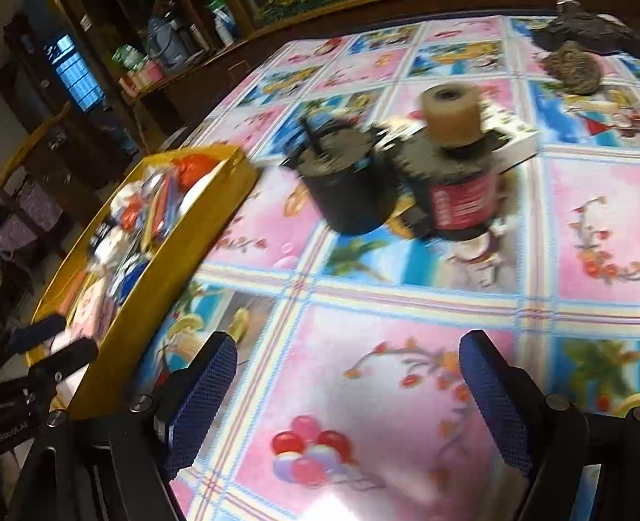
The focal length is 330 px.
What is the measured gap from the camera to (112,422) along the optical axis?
0.065 meters

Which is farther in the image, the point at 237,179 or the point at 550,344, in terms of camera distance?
the point at 237,179

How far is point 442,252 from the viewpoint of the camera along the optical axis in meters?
0.203

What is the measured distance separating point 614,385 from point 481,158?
146 mm

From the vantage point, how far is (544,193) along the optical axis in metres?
0.194

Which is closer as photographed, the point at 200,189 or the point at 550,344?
the point at 550,344

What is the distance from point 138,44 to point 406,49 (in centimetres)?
216.2

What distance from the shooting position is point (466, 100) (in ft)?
0.471

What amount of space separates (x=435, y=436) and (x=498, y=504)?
1.97 inches

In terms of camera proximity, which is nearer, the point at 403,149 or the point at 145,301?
the point at 403,149

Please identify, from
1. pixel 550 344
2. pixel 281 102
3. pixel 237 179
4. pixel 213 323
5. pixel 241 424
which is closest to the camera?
pixel 550 344

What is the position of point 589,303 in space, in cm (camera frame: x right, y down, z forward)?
(14.9, 2.6, 14.0)

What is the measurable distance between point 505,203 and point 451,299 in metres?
0.084

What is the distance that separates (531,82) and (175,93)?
1.832m

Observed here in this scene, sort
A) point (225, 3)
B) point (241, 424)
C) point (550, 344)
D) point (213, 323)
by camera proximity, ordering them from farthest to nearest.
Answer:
point (225, 3) > point (213, 323) > point (241, 424) > point (550, 344)

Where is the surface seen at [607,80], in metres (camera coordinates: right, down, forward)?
(0.323, -0.204, 0.230)

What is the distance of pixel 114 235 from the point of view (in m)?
0.328

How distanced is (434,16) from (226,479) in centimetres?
75.9

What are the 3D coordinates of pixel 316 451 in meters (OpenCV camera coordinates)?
(-0.004, 0.103, 0.160)

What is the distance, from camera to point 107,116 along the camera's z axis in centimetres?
288.7

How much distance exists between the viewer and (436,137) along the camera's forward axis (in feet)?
0.511

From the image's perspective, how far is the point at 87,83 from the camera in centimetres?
271.8

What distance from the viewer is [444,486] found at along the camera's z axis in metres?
0.124
